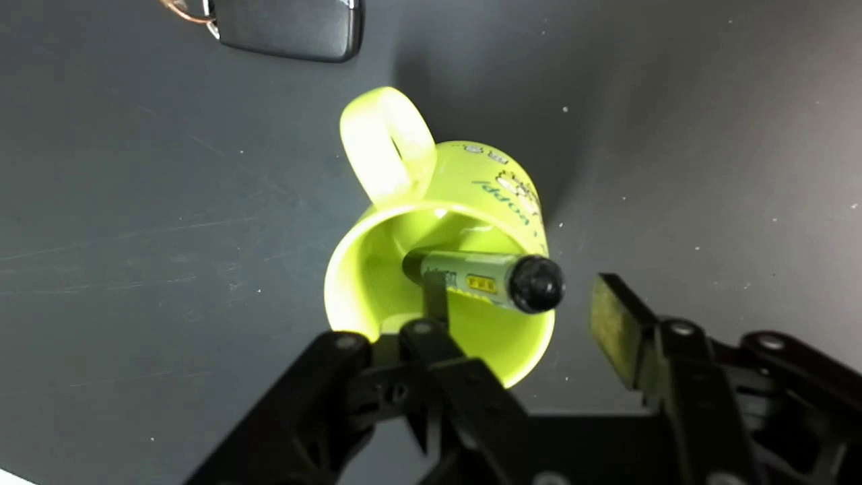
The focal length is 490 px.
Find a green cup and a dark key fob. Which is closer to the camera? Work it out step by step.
Green cup: at (450, 190), depth: about 17.3 cm
Dark key fob: at (300, 29), depth: about 22.8 cm
Compare the depths: 17.3 < 22.8
Closer: green cup
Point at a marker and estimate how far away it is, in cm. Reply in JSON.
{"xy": [516, 281], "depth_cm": 14.4}
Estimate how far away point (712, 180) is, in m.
0.243
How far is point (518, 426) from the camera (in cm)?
8.2
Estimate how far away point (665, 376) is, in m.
0.099
